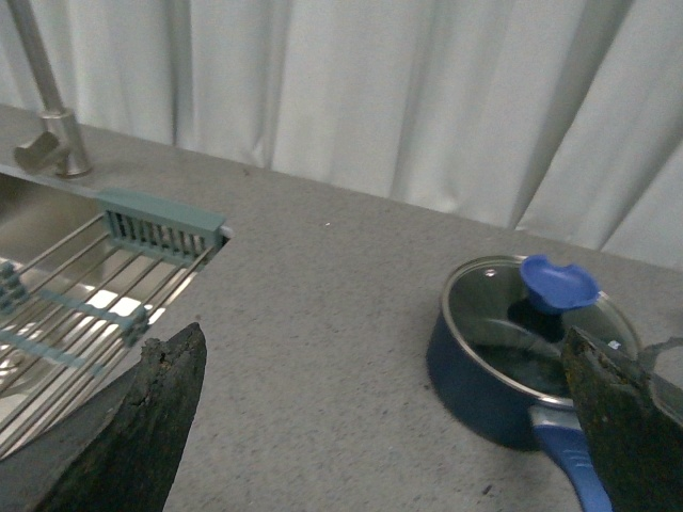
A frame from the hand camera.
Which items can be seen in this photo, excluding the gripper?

A lidded blue pot, a tap, a sink, a metal and teal rack, a grey countertop and a white curtain

How far away does the spot at x=589, y=414 sit from the point where this was shot? Roughly is fine.

4 inches

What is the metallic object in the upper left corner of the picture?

It is a tap beside a sink.

distance camera the pot at x=487, y=389
Roughly is fine.

13 inches

How far back from the lens is the tap at x=48, y=128? Roughly is fine.

24 inches

How far off is the pot at x=487, y=389 from the tap at x=48, y=128? Roughly is fine.

26 inches

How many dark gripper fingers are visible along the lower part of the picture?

Two

